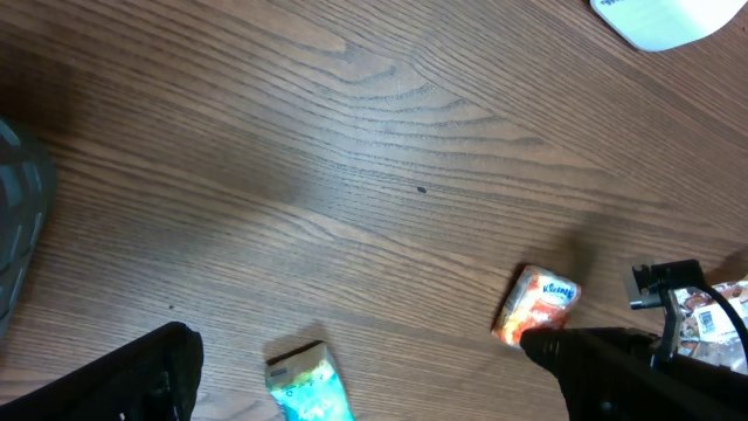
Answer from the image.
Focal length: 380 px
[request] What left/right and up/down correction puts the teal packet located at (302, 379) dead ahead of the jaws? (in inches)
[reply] For the TCP to aim directly at the teal packet located at (302, 379), the required in-plane correction is 2.1 inches left and 6.4 inches down.
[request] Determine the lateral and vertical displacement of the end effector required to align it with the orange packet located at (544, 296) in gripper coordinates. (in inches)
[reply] To center the orange packet located at (544, 296) on the tool axis, the gripper moves 5.7 inches right and 5.4 inches down.
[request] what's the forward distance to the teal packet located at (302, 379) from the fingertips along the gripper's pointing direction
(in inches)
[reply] The forward distance from the fingertips along the gripper's axis to the teal packet located at (302, 379) is 4.9 inches.
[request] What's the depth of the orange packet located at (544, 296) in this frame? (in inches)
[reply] The distance from the camera to the orange packet located at (544, 296) comes out to 12.9 inches.
